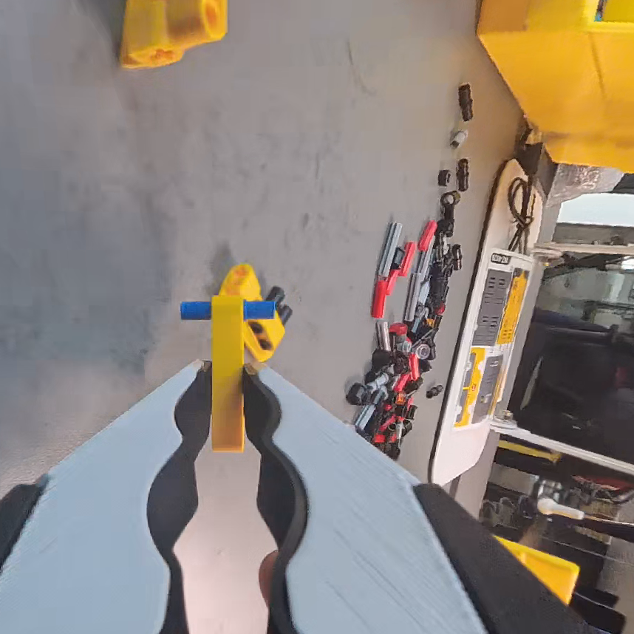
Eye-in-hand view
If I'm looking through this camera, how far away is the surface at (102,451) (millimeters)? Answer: 95 mm
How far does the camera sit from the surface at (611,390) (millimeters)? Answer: 2409 mm
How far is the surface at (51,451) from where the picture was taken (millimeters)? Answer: 122 mm
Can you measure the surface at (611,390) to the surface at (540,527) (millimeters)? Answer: 698 mm
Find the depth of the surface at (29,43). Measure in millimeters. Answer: 110 mm
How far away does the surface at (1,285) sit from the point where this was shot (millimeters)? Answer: 108 mm
